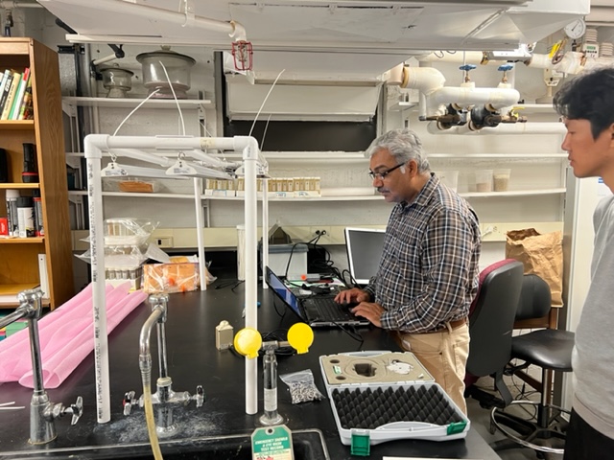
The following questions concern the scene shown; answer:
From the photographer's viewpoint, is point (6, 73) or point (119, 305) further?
point (6, 73)

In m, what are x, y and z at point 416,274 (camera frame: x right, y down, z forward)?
(0.42, 0.17, 1.41)

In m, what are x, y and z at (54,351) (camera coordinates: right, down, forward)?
(-0.76, 0.36, 1.11)

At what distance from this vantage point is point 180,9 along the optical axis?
1.08 meters

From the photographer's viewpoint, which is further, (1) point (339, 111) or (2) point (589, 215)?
(1) point (339, 111)

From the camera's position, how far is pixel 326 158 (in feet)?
9.31

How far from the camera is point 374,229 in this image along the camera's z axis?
2.56 metres

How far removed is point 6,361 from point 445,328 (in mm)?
1403

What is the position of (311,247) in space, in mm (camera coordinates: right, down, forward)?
(33, 134, 2805)

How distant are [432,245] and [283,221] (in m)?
1.76

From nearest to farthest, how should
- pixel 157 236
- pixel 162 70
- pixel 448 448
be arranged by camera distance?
1. pixel 448 448
2. pixel 162 70
3. pixel 157 236

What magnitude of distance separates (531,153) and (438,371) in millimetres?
2504

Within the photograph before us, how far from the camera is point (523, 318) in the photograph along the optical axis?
221cm

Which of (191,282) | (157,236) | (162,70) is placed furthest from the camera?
(157,236)

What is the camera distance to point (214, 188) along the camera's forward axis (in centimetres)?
255

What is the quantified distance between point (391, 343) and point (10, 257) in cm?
264

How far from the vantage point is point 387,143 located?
1.48 m

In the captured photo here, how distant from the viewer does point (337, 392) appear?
874 mm

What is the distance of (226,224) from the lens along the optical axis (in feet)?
9.64

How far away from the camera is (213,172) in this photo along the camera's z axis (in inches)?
49.0

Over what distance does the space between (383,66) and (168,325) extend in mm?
1468

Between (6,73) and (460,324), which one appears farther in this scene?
(6,73)

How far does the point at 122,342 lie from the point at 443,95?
216 centimetres
